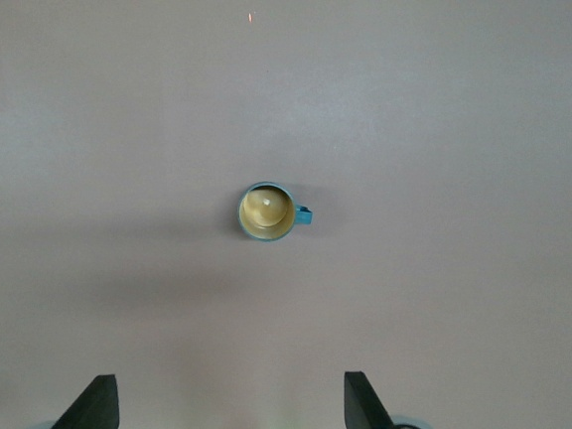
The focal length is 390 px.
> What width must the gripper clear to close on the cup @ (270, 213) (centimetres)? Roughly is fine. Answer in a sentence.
It's about 10 cm across.
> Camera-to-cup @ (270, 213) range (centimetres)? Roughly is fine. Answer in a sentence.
I'd estimate 62 cm.
